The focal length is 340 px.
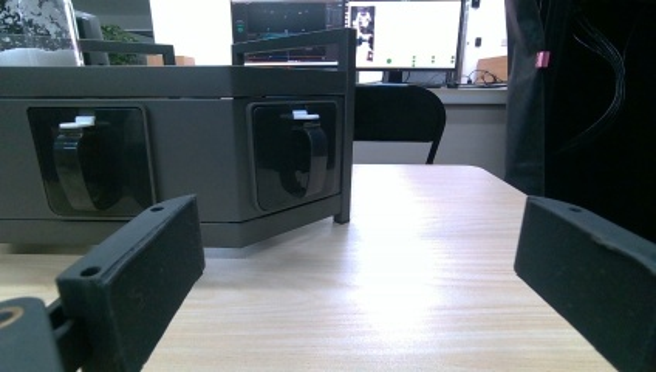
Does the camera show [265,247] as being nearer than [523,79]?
Yes

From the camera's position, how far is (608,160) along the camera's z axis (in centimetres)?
114.0

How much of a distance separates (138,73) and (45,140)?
6.7 centimetres

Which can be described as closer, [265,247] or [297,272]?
[297,272]

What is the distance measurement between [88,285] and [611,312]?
0.099m

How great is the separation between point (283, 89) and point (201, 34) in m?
4.373

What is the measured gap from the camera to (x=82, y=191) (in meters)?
0.169

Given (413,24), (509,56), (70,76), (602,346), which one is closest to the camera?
(602,346)

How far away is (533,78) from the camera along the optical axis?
120.4 cm

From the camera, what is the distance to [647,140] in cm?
105.7

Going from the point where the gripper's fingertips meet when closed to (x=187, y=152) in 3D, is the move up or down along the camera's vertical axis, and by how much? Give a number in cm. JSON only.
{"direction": "up", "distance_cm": 2.5}

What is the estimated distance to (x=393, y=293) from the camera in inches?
6.77

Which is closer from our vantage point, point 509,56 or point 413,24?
point 509,56

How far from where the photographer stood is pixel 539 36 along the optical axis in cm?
117.1

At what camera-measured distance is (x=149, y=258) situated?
7.0 centimetres

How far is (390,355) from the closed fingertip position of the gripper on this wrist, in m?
0.064

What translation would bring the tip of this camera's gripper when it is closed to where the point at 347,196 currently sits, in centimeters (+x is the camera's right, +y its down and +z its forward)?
(0.6, 0.1, 14.1)

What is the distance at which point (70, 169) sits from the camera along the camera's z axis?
0.164m

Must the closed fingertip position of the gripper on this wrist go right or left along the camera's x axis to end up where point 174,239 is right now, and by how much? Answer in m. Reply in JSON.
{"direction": "left", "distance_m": 0.046}

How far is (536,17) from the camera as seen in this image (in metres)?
1.160

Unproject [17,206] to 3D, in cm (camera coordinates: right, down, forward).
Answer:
(-18.5, 1.2, 20.0)

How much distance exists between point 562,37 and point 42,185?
1461 mm

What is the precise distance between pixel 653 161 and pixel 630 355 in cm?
139.3

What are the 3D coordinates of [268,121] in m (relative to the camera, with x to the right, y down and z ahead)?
(-0.033, -0.036, 0.187)

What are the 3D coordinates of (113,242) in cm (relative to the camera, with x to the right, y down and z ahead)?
(-4.4, 1.2, 6.9)

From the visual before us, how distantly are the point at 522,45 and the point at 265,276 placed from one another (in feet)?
4.634

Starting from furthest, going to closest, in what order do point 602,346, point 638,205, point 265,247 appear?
point 638,205
point 265,247
point 602,346
